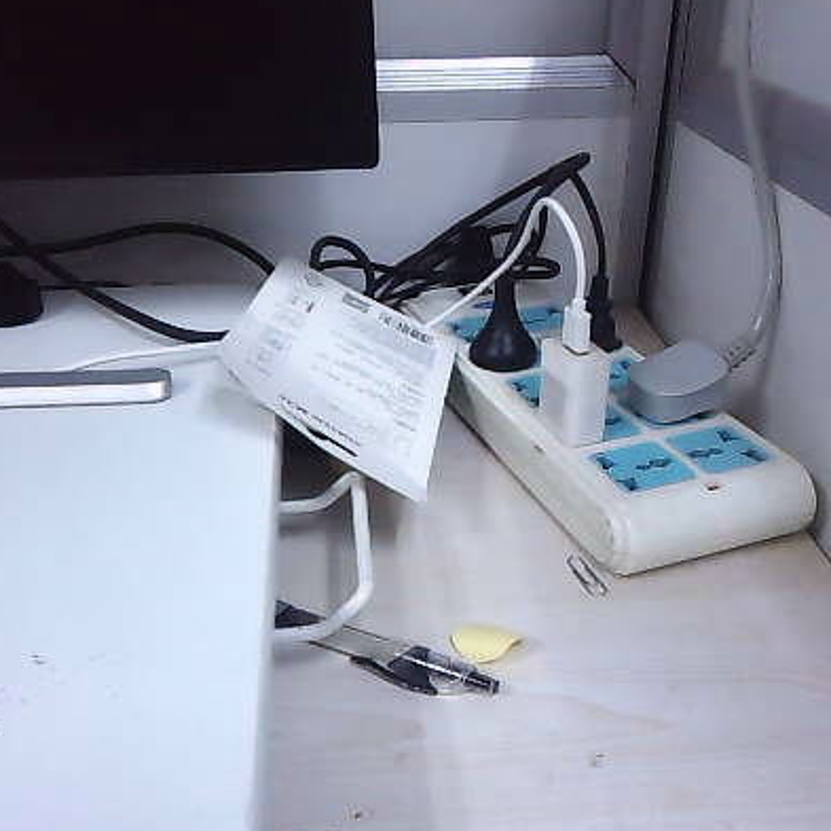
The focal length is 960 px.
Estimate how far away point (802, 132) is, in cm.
42.8
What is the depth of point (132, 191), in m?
0.589
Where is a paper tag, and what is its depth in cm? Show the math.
Position in the image: (345, 379)
Endpoints: (246, 311), (438, 426)
Size in the image = √((438 - 246)² + (426 - 311)²) = 224 px
Real size ≈ 10.3 cm
Depth = focal length · real size / size in the image = 960 · 10.3 / 224 = 44.1 cm
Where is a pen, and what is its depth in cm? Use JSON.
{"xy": [404, 660], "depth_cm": 35.9}
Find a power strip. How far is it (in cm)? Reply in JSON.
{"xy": [626, 442], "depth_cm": 43.8}
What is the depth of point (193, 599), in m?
0.297
